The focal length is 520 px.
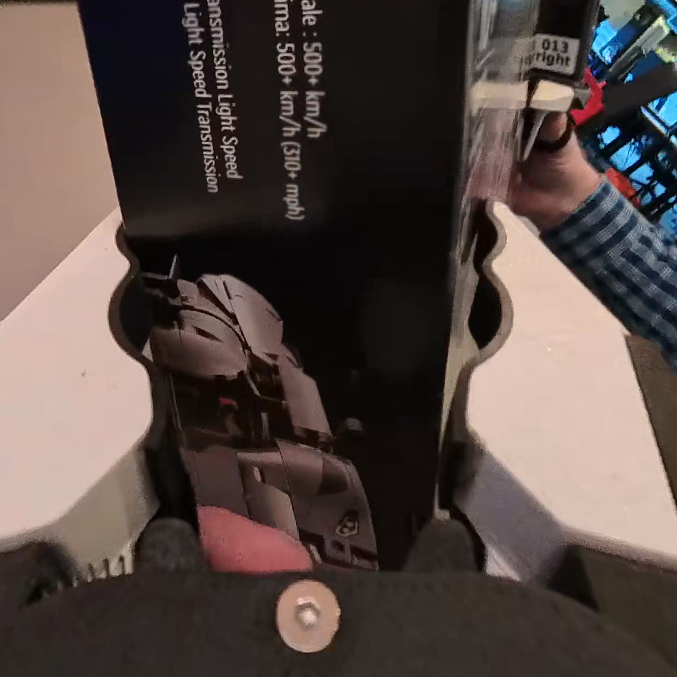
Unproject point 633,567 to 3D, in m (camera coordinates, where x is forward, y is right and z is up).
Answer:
(0.064, 0.032, -0.024)

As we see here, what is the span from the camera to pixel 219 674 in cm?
5.1

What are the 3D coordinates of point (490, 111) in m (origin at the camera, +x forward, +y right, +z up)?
(0.103, 0.031, 0.048)

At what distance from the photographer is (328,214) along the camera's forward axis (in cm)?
9.0

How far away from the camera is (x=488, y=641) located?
0.176 ft

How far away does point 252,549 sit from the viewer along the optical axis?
140 mm

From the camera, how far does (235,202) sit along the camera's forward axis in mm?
94

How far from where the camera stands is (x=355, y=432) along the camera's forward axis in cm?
11.7

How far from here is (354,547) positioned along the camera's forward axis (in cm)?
13.8

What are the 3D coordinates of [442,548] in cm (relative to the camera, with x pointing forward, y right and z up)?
(6.3, 1.1, -2.2)

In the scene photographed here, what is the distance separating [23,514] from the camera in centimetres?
6.4

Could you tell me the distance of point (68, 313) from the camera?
90 millimetres

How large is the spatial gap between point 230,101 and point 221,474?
0.303 feet
